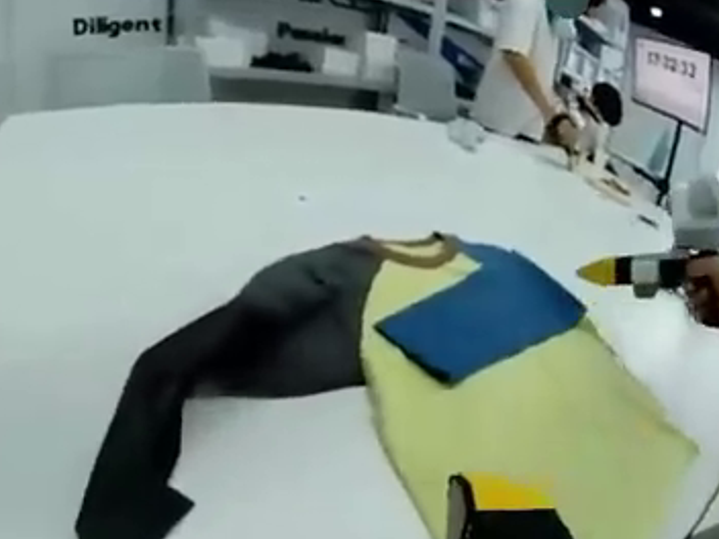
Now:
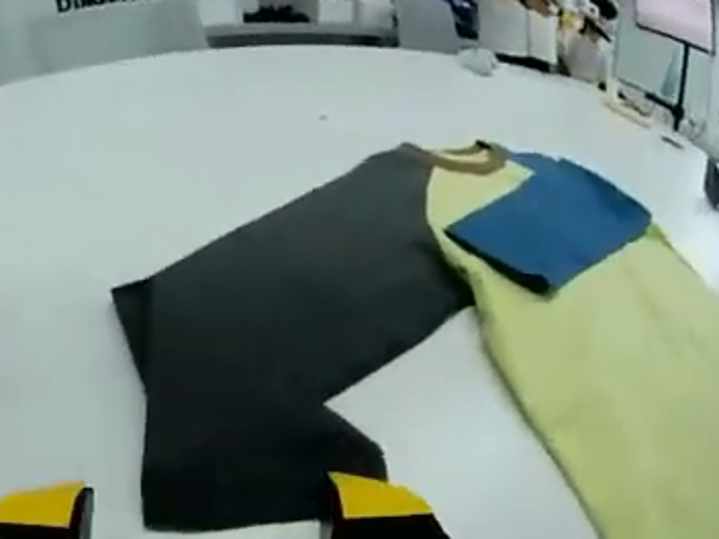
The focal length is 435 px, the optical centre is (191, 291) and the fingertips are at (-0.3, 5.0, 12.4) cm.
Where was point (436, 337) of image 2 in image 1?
[335, 409]
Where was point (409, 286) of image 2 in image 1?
[331, 367]
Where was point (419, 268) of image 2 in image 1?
[344, 352]
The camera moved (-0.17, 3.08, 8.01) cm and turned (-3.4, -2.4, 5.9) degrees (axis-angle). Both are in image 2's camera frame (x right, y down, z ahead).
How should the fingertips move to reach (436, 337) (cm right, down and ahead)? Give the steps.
Match in image 1: (335, 409)
Lens distortion: too large to triangulate
Estimated depth ≈ 19.2 cm
Right of the camera ≈ 12.2 cm
Down from the camera ≈ 2.3 cm
From the fingertips = (right, down, depth) - fingertips = (12.2, 2.3, 19.2) - (-0.3, 5.0, 12.4) = (12.5, -2.7, 6.8) cm
Would the fingertips close on that exact spot? no
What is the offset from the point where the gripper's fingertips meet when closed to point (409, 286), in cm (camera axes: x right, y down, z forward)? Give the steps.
Match in image 1: (331, 367)
Lens distortion: too large to triangulate
Estimated depth ≈ 21.7 cm
Right of the camera ≈ 12.0 cm
Down from the camera ≈ -0.3 cm
From the fingertips = (right, down, depth) - fingertips = (12.0, -0.3, 21.7) - (-0.3, 5.0, 12.4) = (12.3, -5.3, 9.3) cm
Would the fingertips close on that exact spot? no
